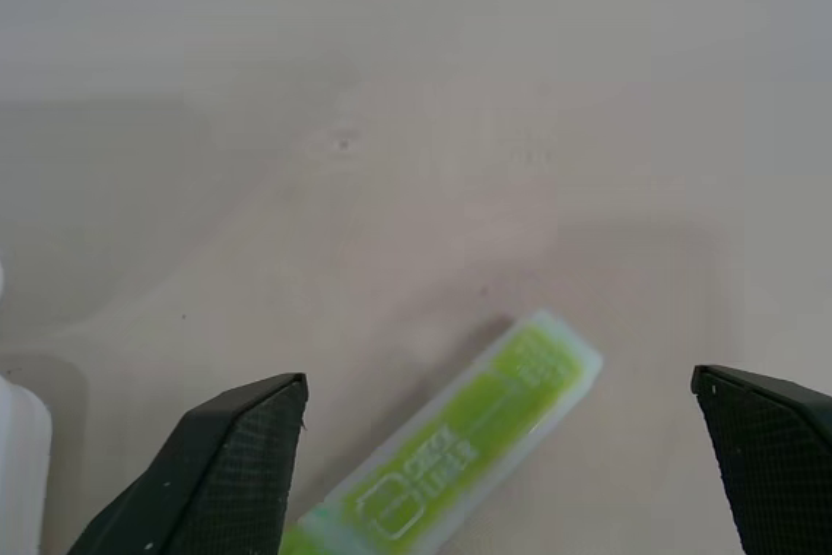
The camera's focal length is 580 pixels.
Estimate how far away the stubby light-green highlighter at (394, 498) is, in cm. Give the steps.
True size ≈ 2.7 cm
Edges: (360, 465), (442, 544)
Apparent size = √((442 − 360)² + (544 − 465)²) = 114 px
Depth = focal length × true size ÷ apparent size = 580 × 2.7 ÷ 114 = 13.7 cm
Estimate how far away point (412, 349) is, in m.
0.159
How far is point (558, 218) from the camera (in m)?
0.184
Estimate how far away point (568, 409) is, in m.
0.153
